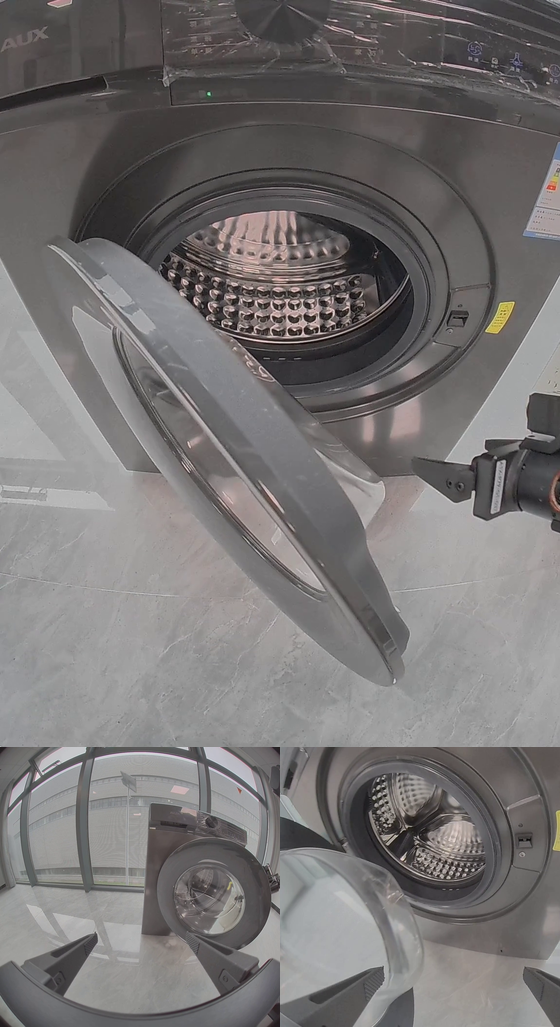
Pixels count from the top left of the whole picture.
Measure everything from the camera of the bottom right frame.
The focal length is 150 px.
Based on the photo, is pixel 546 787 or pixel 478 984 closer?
pixel 546 787

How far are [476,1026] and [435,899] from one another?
433mm

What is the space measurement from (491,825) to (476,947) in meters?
0.43

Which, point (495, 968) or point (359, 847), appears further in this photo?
point (495, 968)

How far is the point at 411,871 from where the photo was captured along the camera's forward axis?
439 millimetres

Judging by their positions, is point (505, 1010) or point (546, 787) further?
point (505, 1010)

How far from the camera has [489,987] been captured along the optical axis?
404 millimetres

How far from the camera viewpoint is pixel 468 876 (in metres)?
0.35

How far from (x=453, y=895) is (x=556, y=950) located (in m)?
0.43

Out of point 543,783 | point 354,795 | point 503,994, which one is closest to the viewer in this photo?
point 543,783

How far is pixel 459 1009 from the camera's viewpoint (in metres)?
0.40

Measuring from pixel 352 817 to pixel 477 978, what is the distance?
1.947 ft

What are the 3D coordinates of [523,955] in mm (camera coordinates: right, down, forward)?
(321, 220, 373)

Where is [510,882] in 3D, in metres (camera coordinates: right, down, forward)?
(0.143, -0.007, 0.210)

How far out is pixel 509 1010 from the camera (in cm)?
31.9

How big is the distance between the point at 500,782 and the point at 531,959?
1.762 feet

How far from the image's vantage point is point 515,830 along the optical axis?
0.15 meters

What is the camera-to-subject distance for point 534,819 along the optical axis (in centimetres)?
12.7

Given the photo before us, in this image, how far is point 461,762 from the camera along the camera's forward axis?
0.13 meters

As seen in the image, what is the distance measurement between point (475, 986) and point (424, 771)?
59.1 centimetres

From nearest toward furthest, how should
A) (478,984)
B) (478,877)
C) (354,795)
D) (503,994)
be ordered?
(354,795)
(478,877)
(503,994)
(478,984)

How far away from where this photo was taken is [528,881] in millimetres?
188

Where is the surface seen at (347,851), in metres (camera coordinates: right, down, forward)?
(-0.187, -0.091, 0.370)
